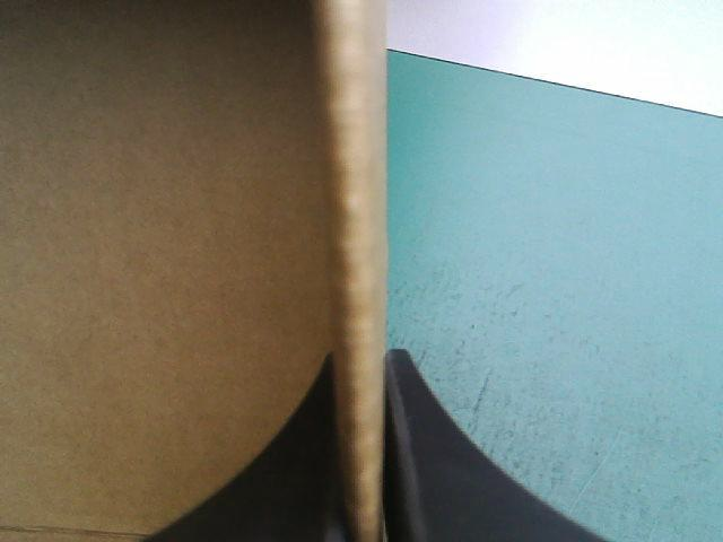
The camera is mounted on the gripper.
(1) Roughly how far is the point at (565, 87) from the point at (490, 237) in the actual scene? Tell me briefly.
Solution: They're about 17.6 cm apart.
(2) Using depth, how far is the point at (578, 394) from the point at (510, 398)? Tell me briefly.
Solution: Roughly 4.6 cm.
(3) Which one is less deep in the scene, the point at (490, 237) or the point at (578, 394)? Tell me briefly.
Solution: The point at (578, 394) sits closer.
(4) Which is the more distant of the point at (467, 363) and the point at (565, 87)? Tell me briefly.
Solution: The point at (565, 87) is further away.
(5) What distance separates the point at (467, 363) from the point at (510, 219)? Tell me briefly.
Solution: It comes to 12.6 cm.
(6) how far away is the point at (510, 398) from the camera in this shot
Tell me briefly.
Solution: The camera is 38.6 cm from the point at (510, 398).
